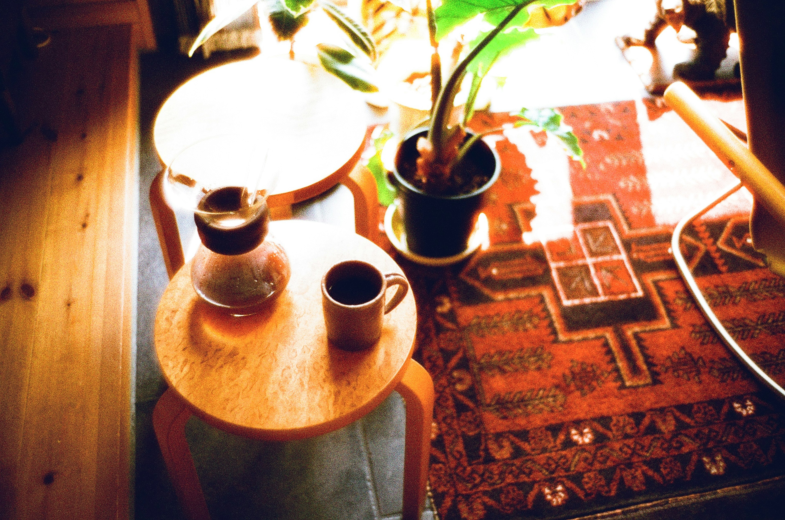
**What's the depth of the black plant pot at (441, 211) in this frame? [feet] Leave out the unit.**
4.2

**Is the glass coffee carafe at (230, 220) or the round wooden stool at (282, 122) the nearer one?**
glass coffee carafe

**Looking at this photo, is the point at (662, 142) farther from the camera than the round wooden tabletop at (282, 347)? Answer yes or no.**
yes

**distance from camera to the ceramic mug at (358, 302)? [feet] Leave out the unit.**
2.9

**The point at (576, 351) — depth? [feet] Leave out the unit.**
4.4

**What's the depth of the point at (599, 406) in this frame? [feet] Leave out the unit.**
4.1

**At what distance from the camera does the point at (93, 389) appear? [feet] Leave out the unit.**
4.0

